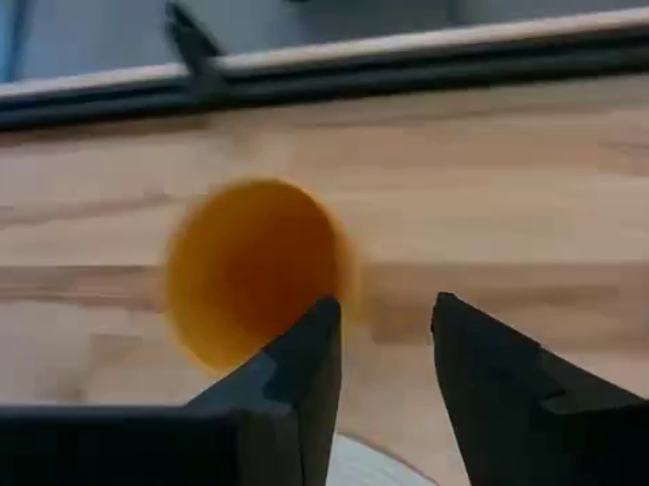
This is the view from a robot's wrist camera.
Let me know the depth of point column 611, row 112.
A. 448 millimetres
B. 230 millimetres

B.

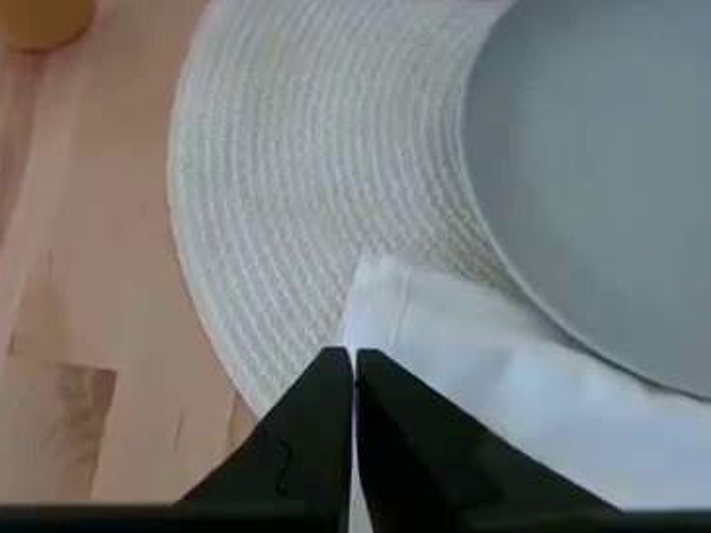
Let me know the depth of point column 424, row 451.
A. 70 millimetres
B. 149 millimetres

A.

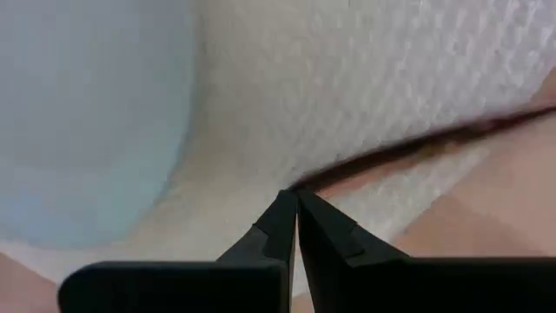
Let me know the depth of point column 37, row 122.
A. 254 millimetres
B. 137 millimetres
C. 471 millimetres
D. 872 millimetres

B.

